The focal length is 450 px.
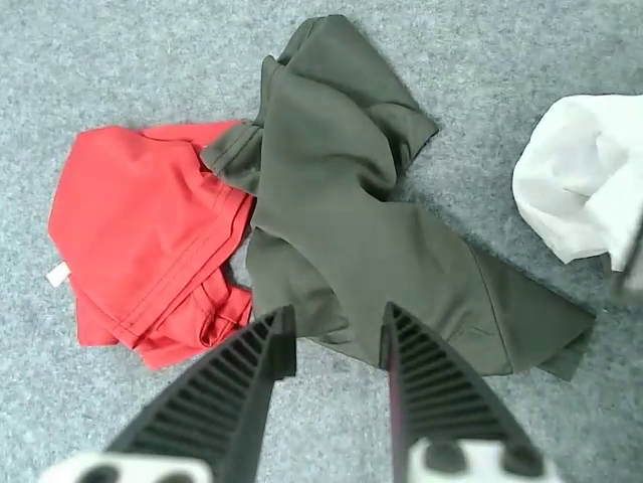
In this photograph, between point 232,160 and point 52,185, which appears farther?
point 52,185

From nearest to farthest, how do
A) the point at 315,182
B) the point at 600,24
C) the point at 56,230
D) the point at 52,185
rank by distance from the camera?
the point at 315,182, the point at 600,24, the point at 56,230, the point at 52,185

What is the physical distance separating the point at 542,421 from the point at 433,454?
9.37 inches

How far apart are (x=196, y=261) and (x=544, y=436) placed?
249mm

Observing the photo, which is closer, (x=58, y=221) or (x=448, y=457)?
(x=448, y=457)

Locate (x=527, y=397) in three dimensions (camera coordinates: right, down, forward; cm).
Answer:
(12.6, 9.4, 27.6)

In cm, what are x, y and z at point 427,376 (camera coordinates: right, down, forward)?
(2.4, 2.9, 10.0)

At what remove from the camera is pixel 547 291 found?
274mm

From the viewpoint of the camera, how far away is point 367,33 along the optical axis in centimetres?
33.7

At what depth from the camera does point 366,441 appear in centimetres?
29.5

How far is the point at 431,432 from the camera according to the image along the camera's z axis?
8.4 cm

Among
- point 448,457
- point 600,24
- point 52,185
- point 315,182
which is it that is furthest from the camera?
point 52,185

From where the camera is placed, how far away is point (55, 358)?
36.3 centimetres

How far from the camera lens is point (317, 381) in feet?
1.012

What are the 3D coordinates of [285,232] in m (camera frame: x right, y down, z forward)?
(-0.019, -0.005, 0.257)

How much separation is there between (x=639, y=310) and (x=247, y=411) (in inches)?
10.57

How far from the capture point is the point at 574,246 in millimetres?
256

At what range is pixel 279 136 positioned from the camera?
29.0 centimetres

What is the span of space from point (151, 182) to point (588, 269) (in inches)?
11.72

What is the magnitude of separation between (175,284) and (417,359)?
0.813 ft

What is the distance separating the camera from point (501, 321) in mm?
272

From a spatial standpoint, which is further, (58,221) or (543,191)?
(58,221)

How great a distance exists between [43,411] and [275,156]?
0.278m
